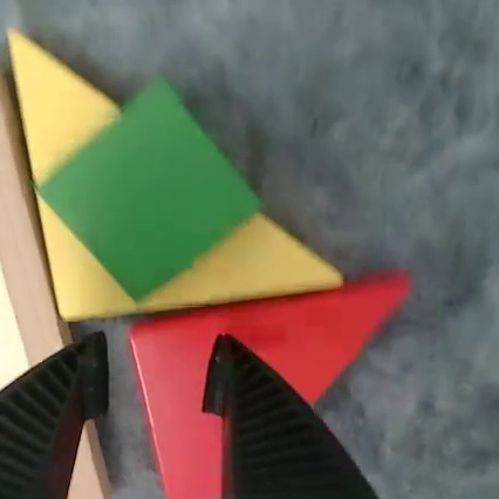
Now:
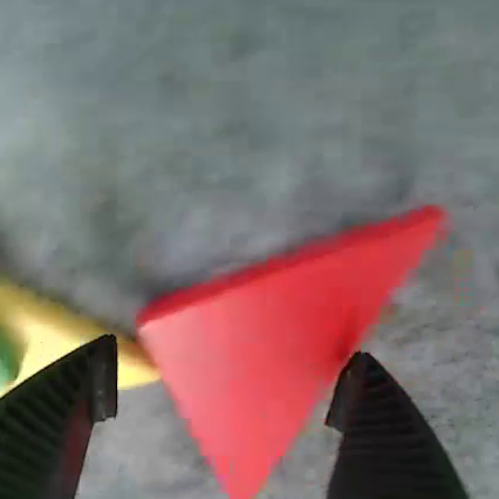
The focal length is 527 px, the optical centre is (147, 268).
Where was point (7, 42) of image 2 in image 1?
out of view
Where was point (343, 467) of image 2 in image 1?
on the gripper
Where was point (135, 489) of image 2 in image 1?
hidden
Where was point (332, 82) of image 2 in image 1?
out of view
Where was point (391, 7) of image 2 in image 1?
out of view
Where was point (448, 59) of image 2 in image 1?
out of view
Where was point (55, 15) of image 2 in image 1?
out of view
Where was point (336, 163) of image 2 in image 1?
out of view
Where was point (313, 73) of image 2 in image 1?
out of view
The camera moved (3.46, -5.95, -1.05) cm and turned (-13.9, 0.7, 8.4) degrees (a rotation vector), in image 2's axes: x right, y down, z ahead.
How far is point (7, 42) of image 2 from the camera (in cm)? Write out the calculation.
Same point in image 1: out of view, so can't triangulate
Depth by eye ≈ 10.3 cm
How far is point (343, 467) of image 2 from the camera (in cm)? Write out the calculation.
Same point in image 1: it moves with the camera, so can't triangulate
Depth by eye ≈ 8.8 cm
